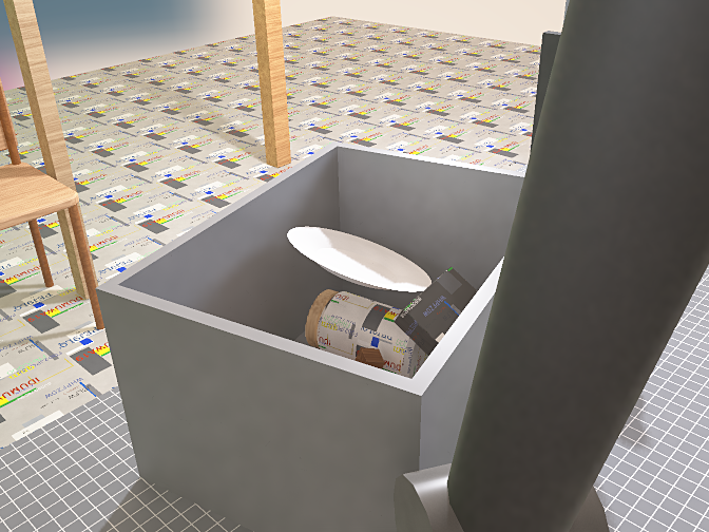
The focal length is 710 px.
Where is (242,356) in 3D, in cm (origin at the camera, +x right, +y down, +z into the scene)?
(-8.6, 6.9, 53.8)

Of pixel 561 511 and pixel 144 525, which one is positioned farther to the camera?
pixel 144 525

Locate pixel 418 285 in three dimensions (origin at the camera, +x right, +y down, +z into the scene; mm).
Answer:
(68, 21, 755)

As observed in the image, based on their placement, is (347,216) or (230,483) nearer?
(230,483)

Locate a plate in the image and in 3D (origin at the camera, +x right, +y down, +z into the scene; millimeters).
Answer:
(359, 260), at (5, -7, 800)

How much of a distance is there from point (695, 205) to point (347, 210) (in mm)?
706

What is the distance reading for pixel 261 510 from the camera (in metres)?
0.621

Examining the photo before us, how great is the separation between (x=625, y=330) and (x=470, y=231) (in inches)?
23.12

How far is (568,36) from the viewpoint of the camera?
223mm

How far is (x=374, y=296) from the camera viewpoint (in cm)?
96.2

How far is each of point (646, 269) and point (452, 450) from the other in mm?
357

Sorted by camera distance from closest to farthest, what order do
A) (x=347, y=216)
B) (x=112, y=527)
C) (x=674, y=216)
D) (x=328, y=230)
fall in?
(x=674, y=216) → (x=112, y=527) → (x=328, y=230) → (x=347, y=216)

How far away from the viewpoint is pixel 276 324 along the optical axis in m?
0.848

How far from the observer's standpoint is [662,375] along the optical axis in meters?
0.827

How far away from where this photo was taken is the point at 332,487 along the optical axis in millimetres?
556

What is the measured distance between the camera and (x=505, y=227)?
2.687 feet

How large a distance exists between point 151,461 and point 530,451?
46.2cm

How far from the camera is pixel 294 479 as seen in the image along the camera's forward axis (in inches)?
22.68

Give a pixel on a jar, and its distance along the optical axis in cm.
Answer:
(362, 328), 74.9 cm
